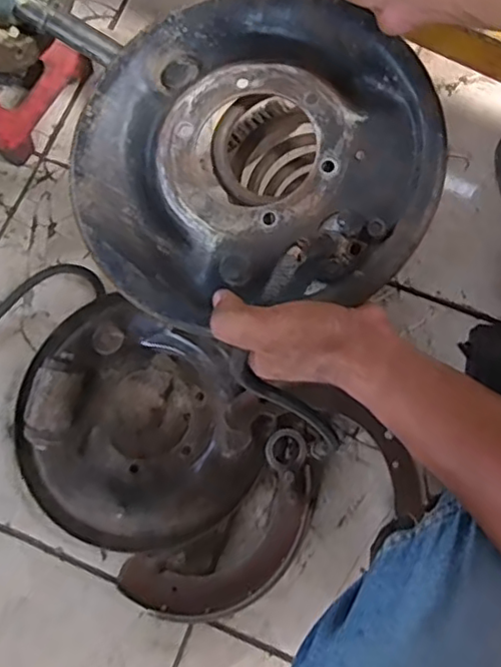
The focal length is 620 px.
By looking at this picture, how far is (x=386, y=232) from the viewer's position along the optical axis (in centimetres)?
41.1

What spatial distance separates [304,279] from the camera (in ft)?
1.402

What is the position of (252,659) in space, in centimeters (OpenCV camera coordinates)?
(1.0, 32.6, 72.5)

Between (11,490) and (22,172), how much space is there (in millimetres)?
382

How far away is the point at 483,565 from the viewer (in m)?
0.349

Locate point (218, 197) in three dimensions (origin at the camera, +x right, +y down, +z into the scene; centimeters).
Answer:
(-2.2, -10.2, 45.1)

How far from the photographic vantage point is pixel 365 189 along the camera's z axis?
42.6 centimetres

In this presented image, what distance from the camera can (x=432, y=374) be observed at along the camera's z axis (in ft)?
1.227

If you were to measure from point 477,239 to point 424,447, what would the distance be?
0.428 meters

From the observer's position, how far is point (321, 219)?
0.432m

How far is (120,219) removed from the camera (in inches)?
18.58

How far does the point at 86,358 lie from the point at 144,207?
27.9 centimetres

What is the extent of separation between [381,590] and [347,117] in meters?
0.305

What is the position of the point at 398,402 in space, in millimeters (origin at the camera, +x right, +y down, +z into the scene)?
(89, 38, 372)

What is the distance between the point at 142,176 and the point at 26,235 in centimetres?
38.8

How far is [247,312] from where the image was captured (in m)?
0.391

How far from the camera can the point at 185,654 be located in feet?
2.410

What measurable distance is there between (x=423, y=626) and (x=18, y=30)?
0.546 meters
